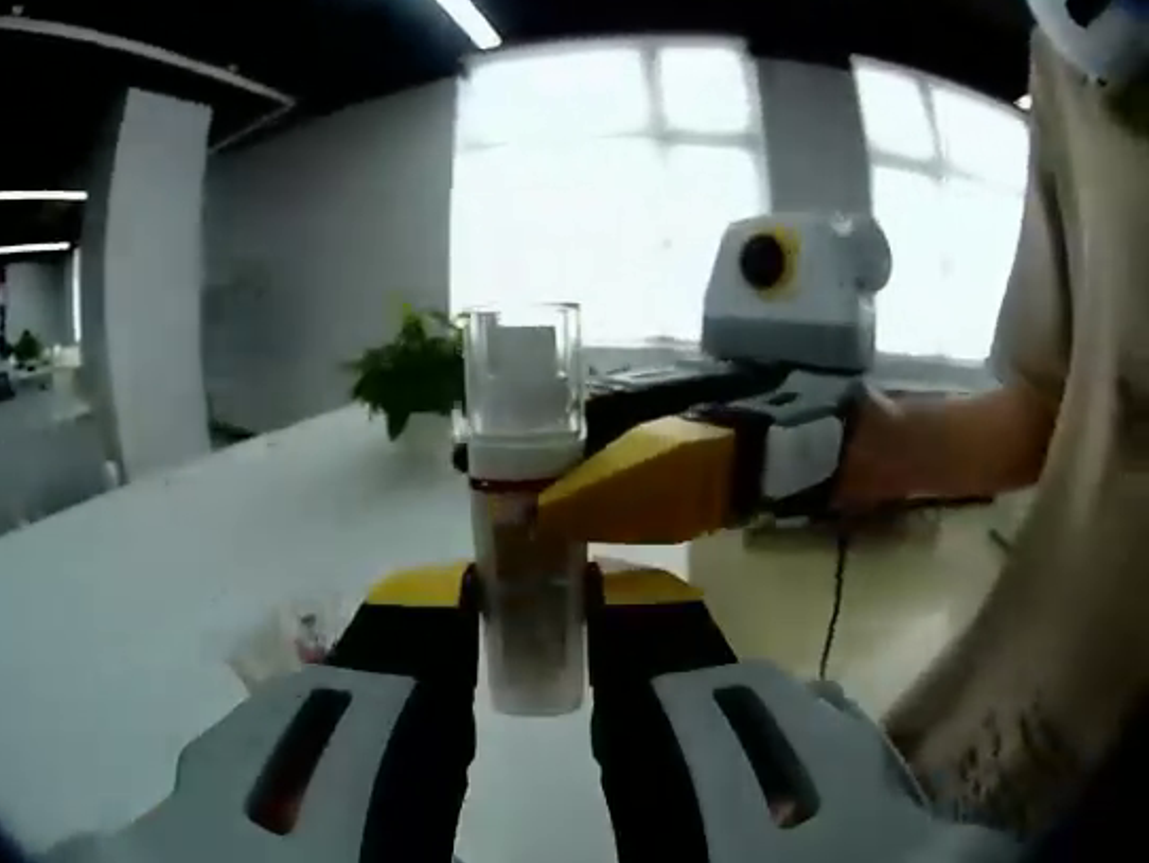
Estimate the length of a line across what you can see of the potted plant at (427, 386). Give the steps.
True span ≈ 21.6 cm
Edge pixels: (388, 342), (450, 412)
Span in pixels = sqrt((450 - 388)^2 + (412 - 342)^2) = 94 px
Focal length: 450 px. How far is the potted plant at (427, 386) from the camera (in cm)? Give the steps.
Distance from the camera = focal length * true span / span in pixels = 450 * 21.6 / 94 = 103.4 cm
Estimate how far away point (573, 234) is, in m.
2.269
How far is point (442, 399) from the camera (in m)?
0.988
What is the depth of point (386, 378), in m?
0.984
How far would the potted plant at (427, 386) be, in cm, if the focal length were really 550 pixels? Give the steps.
Distance from the camera = focal length * true span / span in pixels = 550 * 21.6 / 94 = 126.4 cm
